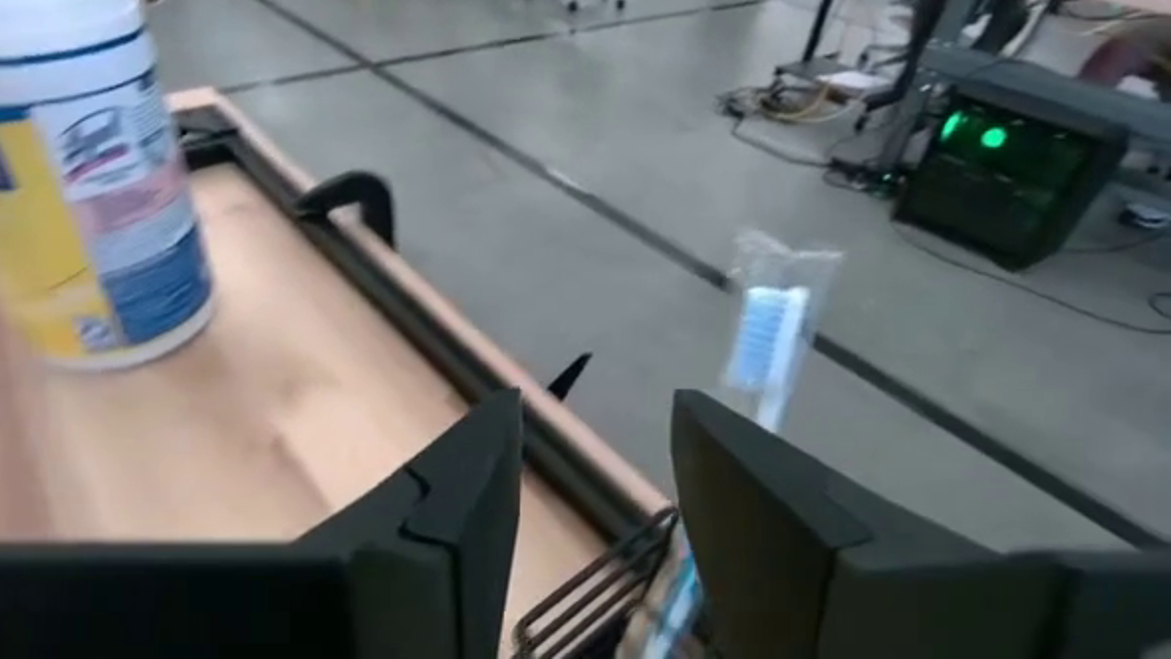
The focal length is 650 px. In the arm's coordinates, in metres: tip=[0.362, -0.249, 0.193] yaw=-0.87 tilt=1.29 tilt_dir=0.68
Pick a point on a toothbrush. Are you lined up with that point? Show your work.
Toothbrush: pixel (767, 342)
Where the gripper would land if lowered straight down: below the image
Error right in the image ≈ 0.054 m
Error up in the image ≈ 0.058 m
Image right, in the arm's axes = (cos(yaw), sin(yaw)) = (cos(-0.87), sin(-0.87)) = (0.645, -0.764)
Image up, in the arm's axes = (-sin(yaw), cos(yaw)) = (0.764, 0.645)
Move = error right × image right + error up × image up = 0.054 × (0.645, -0.764) + 0.058 × (0.764, 0.645) = (0.079, -0.004) m
Goal = tip + move = (0.362, -0.249) + (0.079, -0.004) = (0.441, -0.253) m
Distance to move = √(0.079² + (-0.004)²) = 0.079 m
Lined up (within 0.02 m)? 0.079 ≥ 0.02, so no
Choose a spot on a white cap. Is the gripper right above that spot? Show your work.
White cap: pixel (16, 0)
Where the gripper would land if lowered straight down: below the image
Error right in the image ≈ -0.223 m
Error up in the image ≈ 0.203 m
Image right, in the arm's axes = (cos(yaw), sin(yaw)) = (cos(-0.87), sin(-0.87)) = (0.645, -0.764)
Image up, in the arm's axes = (-sin(yaw), cos(yaw)) = (0.764, 0.645)
Move = error right × image right + error up × image up = -0.223 × (0.645, -0.764) + 0.203 × (0.764, 0.645) = (0.011, 0.301) m
Goal = tip + move = (0.362, -0.249) + (0.011, 0.301) = (0.373, 0.052) m
Distance to move = √(0.011² + 0.301²) = 0.301 m
Lined up (within 0.02 m)? 0.301 ≥ 0.02, so no
